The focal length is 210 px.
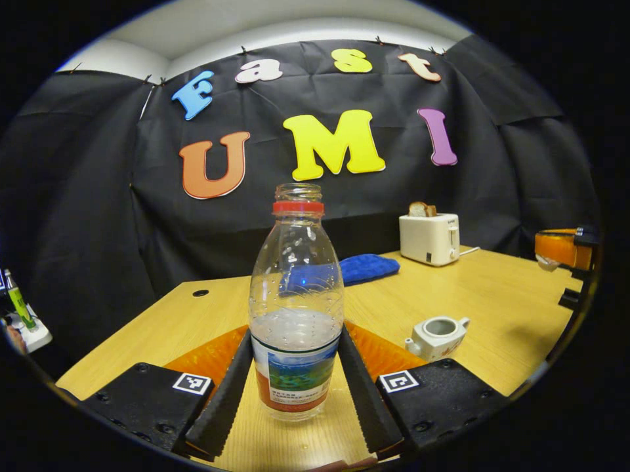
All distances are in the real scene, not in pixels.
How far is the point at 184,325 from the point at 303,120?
2.600 ft

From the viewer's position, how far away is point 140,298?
1.828ft

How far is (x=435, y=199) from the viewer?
709 mm

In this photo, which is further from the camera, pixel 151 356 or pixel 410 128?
pixel 410 128

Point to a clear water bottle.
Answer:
(295, 314)

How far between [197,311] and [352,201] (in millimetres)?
590

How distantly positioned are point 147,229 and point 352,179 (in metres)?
0.805

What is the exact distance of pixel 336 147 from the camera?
0.669 m

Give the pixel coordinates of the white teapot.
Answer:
(436,335)

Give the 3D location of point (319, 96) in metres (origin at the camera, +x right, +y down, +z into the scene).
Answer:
(0.030, -0.616, 0.648)

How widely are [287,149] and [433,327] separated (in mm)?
699

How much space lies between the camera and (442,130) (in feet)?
2.120

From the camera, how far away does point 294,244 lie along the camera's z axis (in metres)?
0.105

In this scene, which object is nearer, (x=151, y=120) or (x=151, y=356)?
(x=151, y=356)

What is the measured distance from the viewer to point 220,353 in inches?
3.60

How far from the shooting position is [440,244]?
19.69 inches

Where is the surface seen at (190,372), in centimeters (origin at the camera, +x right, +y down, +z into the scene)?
(-5.9, 7.6, 6.7)

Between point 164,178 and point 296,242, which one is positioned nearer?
point 296,242

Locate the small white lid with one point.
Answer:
(546, 263)

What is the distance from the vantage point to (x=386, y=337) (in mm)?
270

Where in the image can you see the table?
(504, 295)
